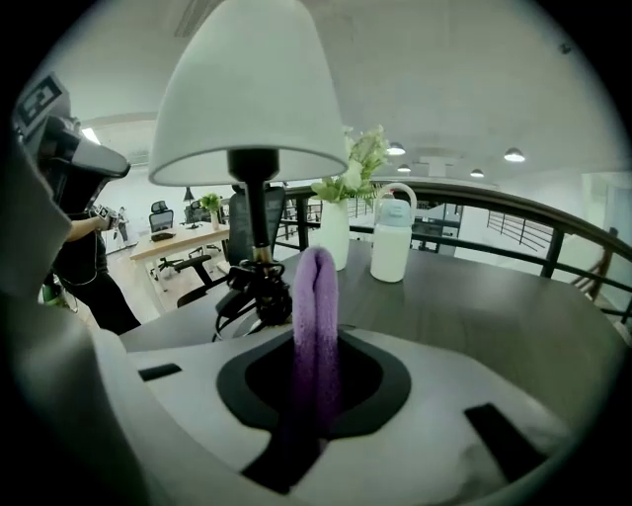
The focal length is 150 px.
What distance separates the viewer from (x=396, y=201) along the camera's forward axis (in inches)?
10.76

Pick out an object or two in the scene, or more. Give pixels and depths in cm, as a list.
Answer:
- folded purple cloth (316, 316): 8.6 cm
- white jug (394, 237): 29.7 cm

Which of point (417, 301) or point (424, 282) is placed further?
point (424, 282)

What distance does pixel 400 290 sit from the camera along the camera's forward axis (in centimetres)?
29.6

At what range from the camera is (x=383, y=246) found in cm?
31.6

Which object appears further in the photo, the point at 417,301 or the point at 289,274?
the point at 289,274

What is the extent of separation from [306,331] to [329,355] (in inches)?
0.74

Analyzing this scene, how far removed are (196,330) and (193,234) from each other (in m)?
1.09

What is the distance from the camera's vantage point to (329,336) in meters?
0.08

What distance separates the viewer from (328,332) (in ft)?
0.26

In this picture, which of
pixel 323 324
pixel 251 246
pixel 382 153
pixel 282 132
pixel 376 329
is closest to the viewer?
pixel 282 132

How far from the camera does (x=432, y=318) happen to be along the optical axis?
208 mm

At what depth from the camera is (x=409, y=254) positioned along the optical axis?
49.0cm

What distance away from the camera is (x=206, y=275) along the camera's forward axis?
852 mm

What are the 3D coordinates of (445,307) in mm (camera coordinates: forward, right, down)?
(226, 251, 110)

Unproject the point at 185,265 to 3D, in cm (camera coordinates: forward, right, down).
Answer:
(71.4, -78.1, 8.3)

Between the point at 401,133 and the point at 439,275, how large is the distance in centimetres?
528.9

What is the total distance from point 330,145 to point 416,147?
6460 millimetres
